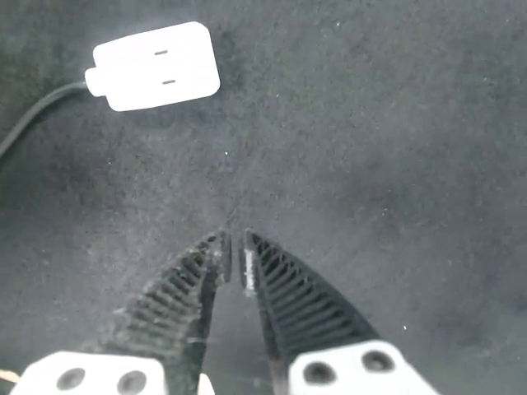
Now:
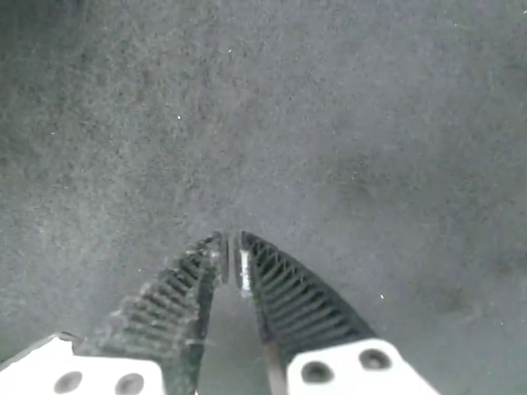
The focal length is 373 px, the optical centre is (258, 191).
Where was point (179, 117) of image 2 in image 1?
[226, 153]
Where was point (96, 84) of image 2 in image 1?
[155, 121]
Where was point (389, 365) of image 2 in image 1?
on the gripper
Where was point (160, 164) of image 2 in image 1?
[205, 196]
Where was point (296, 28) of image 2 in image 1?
[340, 78]
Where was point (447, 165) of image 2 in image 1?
[473, 207]
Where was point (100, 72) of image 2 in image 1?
[160, 112]
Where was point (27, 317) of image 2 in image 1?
[68, 334]
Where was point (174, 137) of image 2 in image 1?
[221, 171]
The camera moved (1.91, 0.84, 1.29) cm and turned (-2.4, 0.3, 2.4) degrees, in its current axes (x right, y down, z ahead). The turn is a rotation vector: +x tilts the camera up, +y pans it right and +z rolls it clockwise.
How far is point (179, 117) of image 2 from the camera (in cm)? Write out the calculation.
Same point in image 1: (226, 153)
Lens distortion: small
With the camera's turn undone = (226, 153) rotated by (2.4, -0.3, -2.4) degrees = (222, 139)
Disparity in x = 222 - 179 = 43 px
Pixels from centre = 222 - 258 = -36 px
Depth = (focal length * move right - pixels from centre * move ahead) / disparity = (373 * 1.91 - (-36) * 1.29) / 43 = (712.43 - (-46.44)) / 43 = 758.87 / 43 = 17.6 cm
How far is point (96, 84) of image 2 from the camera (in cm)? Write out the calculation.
Same point in image 1: (155, 121)
Lens distortion: small
With the camera's turn undone = (155, 121) rotated by (2.4, -0.3, -2.4) degrees = (149, 109)
Disparity in x = 149 - 96 = 53 px
Pixels from centre = 149 - 258 = -109 px
Depth = (focal length * move right - pixels from centre * move ahead) / disparity = (373 * 1.91 - (-109) * 1.29) / 53 = (712.43 - (-140.61)) / 53 = 853.04 / 53 = 16.1 cm
